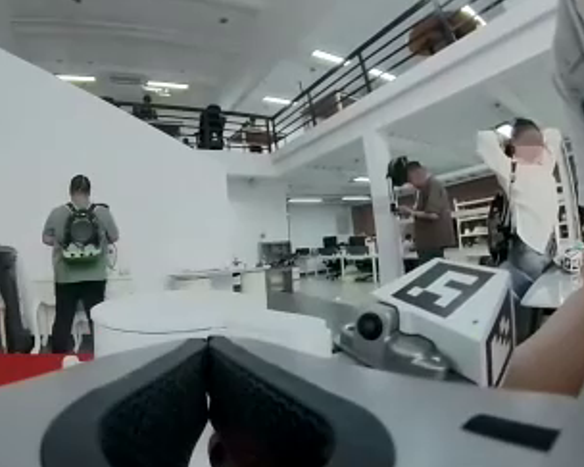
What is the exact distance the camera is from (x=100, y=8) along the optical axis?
10.311 ft

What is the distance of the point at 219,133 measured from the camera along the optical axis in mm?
4907

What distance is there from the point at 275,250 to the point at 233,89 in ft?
11.728

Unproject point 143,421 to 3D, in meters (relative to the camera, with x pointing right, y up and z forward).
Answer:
(-0.039, -0.056, 0.068)

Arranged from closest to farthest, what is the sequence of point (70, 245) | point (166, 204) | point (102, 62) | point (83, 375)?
point (83, 375) < point (70, 245) < point (166, 204) < point (102, 62)

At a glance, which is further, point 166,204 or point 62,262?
point 166,204

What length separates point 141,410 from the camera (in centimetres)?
6.8

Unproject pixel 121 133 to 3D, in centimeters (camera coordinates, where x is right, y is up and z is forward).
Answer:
(-172.3, 104.7, 252.6)

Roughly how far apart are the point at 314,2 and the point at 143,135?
11.682ft

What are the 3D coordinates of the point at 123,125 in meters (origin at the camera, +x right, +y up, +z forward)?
(-1.723, 1.144, 2.552)

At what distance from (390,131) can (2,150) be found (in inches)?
175.18

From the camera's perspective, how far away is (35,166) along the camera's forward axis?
6.258 feet

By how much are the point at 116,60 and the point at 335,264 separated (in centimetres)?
596.6

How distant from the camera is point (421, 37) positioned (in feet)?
10.176

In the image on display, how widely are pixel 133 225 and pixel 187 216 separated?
0.632 metres

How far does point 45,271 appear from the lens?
74.96 inches

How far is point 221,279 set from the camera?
3.125m

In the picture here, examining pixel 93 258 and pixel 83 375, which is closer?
pixel 83 375

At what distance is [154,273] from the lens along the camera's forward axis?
265.3cm

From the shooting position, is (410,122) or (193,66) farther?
(193,66)

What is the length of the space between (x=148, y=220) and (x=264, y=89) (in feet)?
14.507

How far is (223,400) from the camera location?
96 millimetres

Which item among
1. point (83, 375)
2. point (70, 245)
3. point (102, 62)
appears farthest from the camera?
point (102, 62)
